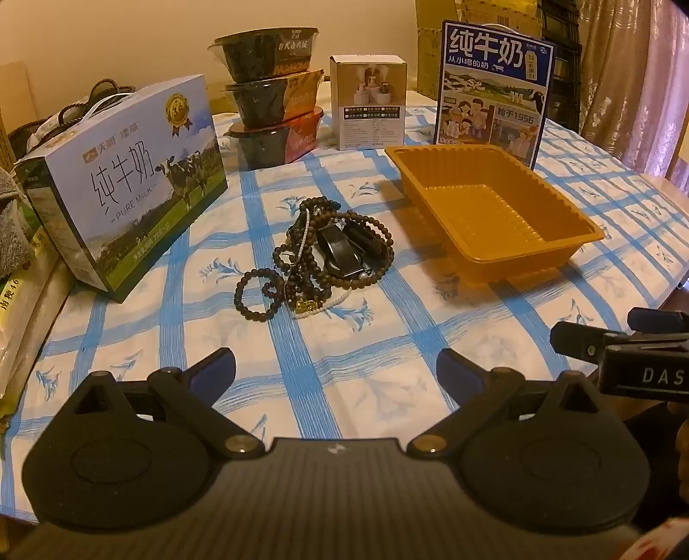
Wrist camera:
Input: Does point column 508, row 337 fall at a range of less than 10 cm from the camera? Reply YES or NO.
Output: NO.
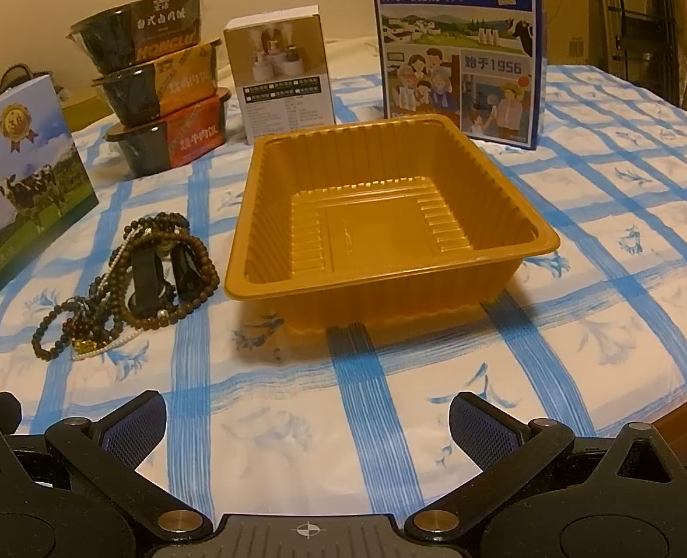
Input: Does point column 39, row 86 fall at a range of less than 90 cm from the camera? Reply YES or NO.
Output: YES.
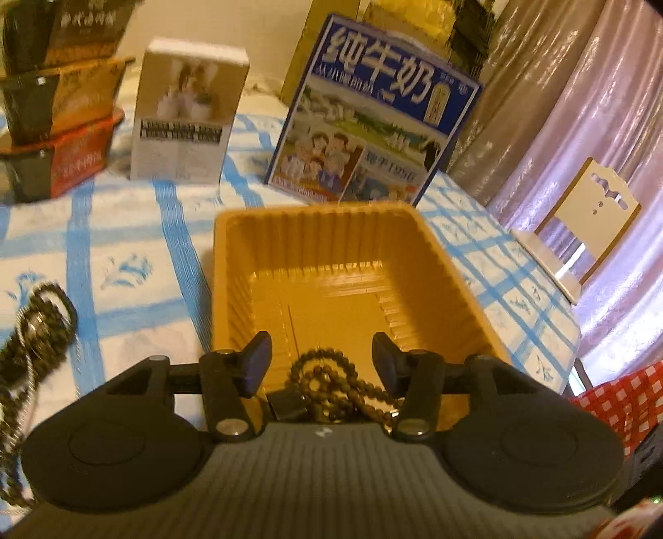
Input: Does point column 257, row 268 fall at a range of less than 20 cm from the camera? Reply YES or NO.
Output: NO.
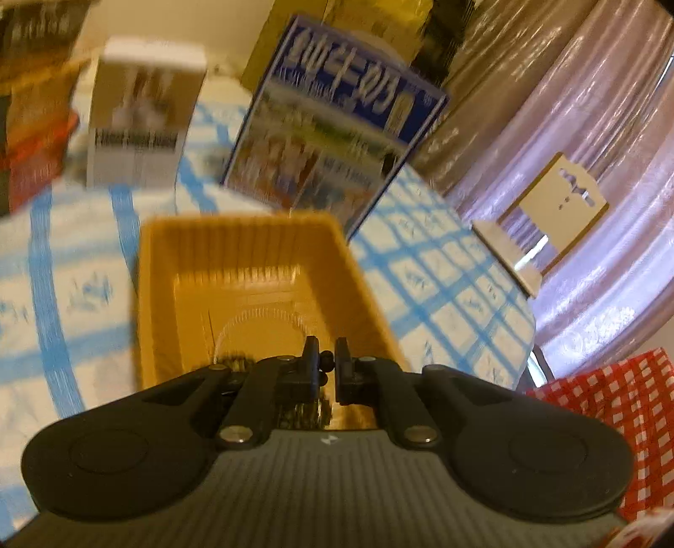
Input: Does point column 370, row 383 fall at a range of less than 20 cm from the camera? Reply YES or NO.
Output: YES.
